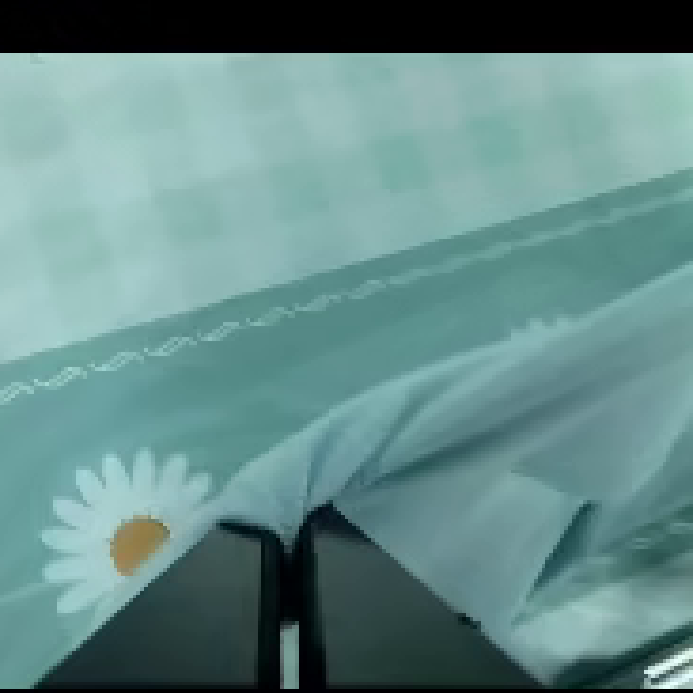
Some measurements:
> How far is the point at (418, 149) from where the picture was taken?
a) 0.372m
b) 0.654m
b
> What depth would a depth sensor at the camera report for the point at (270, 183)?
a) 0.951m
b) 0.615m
b
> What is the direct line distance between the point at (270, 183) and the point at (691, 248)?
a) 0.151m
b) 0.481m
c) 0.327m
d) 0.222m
c
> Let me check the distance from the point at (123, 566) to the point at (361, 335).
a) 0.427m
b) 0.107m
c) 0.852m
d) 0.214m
d
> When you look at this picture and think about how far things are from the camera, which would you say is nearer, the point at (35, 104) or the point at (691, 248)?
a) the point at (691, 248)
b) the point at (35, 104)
b
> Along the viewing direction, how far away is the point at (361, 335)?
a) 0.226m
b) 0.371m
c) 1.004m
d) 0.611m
d
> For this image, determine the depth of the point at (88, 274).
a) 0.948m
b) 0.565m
b
